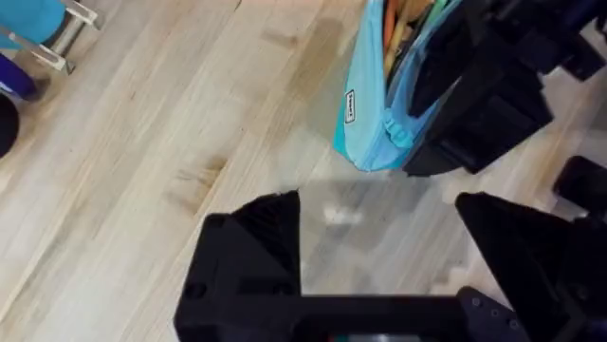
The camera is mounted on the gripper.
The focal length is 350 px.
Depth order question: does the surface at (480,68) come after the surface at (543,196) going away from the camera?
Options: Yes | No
No
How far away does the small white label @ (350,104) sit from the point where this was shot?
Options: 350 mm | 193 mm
350 mm
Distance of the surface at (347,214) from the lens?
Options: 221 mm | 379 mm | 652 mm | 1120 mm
379 mm
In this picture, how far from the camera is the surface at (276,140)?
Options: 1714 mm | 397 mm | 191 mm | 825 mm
397 mm
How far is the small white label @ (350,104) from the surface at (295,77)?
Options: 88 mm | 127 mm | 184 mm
88 mm
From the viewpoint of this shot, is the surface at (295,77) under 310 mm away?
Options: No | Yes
No
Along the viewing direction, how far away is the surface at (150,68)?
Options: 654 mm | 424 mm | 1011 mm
424 mm
